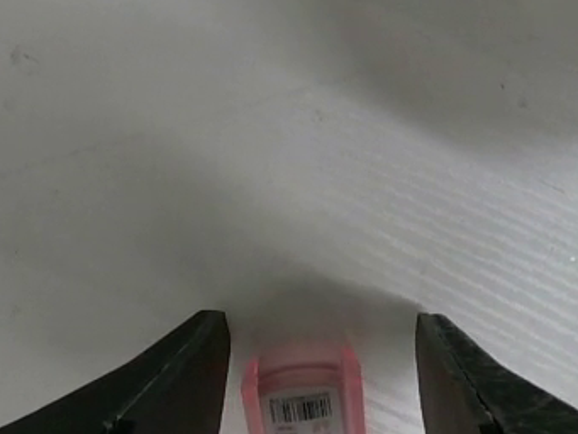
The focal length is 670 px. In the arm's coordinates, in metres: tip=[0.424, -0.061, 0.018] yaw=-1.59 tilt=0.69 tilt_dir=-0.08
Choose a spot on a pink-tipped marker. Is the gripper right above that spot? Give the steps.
Pink-tipped marker: at (300, 389)
Spot straight below the gripper: (319, 318)
Offset right in the picture ≈ -0.005 m
Offset up in the picture ≈ -0.014 m
Picture right, in the arm's axes = (cos(yaw), sin(yaw)) = (cos(-1.59), sin(-1.59)) = (-0.019, -1.000)
Picture up, in the arm's axes = (-sin(yaw), cos(yaw)) = (1.000, -0.019)
Move = offset right × picture right + offset up × picture up = -0.005 × (-0.019, -1.000) + (-0.014) × (1.000, -0.019) = (-0.014, 0.005) m
Target = tip + move = (0.424, -0.061) + (-0.014, 0.005) = (0.410, -0.056) m
Distance to move = √((-0.014)² + 0.005²) = 0.015 m
Lined up (within 0.02 m)? 0.015 < 0.02, so yes
